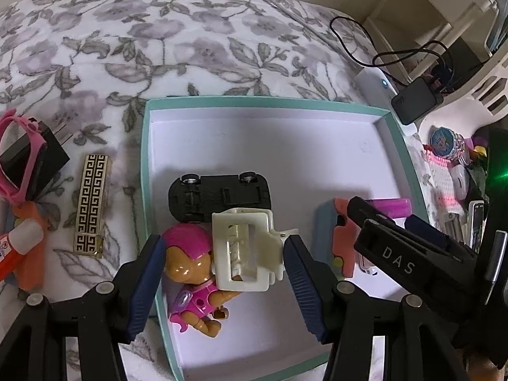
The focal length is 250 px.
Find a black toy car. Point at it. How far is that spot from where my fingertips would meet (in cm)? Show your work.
Where the fingertips would meet: pixel (222, 241), depth ≈ 13.1 cm
Black toy car: pixel (195, 197), depth ≈ 17.5 cm
Ahead = object depth − fingertip depth = 17.5 − 13.1 = 4.4 cm
Right of the fingertips ≈ -1.9 cm
Down from the fingertips ≈ -2.0 cm
Total distance = √(ahead² + right² + down²) = √(4.4² + (-1.9)² + (-2.0)²) = 5.2 cm
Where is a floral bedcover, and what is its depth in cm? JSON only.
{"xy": [81, 56], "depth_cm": 22.7}
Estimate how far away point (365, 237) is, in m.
0.123
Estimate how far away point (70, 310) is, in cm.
6.6
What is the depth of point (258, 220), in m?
0.138
